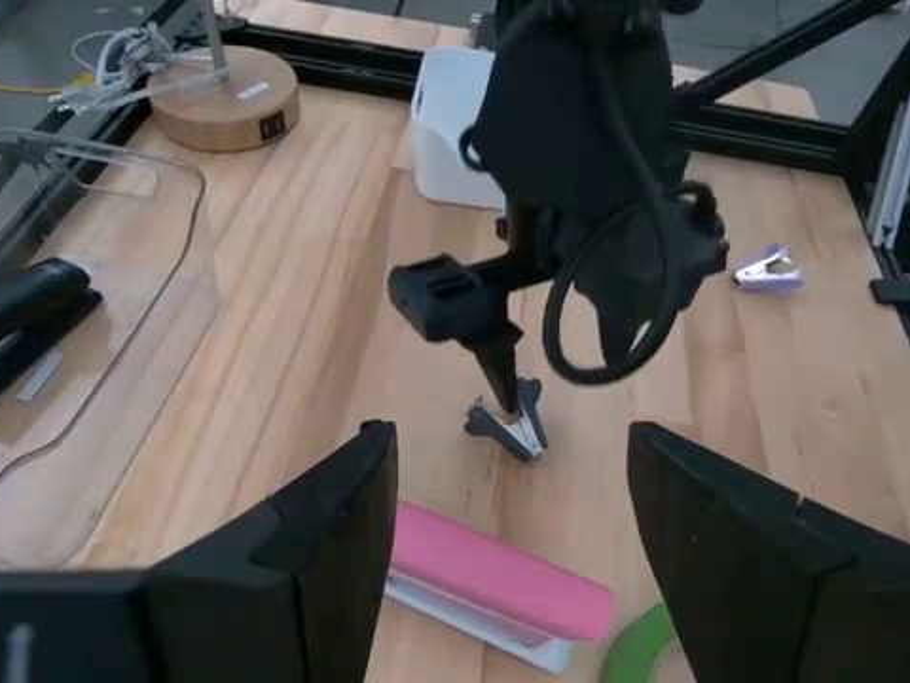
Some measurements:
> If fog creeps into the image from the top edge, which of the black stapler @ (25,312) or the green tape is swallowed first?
the black stapler
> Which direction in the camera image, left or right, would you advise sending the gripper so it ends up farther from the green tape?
left
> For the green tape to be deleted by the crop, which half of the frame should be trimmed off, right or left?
right
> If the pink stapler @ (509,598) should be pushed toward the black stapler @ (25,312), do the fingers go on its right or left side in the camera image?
right
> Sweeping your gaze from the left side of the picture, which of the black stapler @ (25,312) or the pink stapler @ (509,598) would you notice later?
the pink stapler
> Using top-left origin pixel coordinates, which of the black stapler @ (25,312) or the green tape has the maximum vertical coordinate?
the green tape
